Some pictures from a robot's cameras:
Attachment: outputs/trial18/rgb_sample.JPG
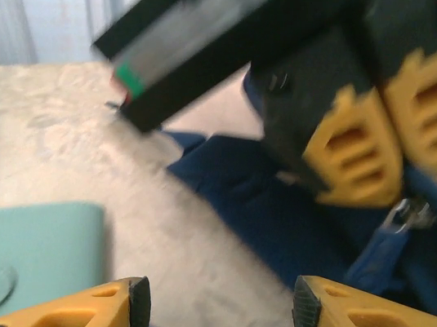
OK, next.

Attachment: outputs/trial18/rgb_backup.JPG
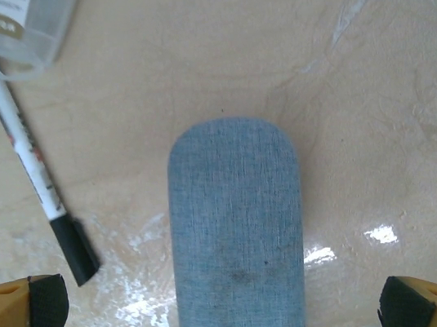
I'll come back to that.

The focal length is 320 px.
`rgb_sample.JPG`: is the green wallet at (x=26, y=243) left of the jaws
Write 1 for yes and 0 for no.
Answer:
1
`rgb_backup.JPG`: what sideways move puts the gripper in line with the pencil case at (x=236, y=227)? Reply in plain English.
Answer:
Something like 0.6 cm right.
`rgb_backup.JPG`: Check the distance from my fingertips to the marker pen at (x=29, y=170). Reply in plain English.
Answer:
The fingertips are 14.1 cm from the marker pen at (x=29, y=170).
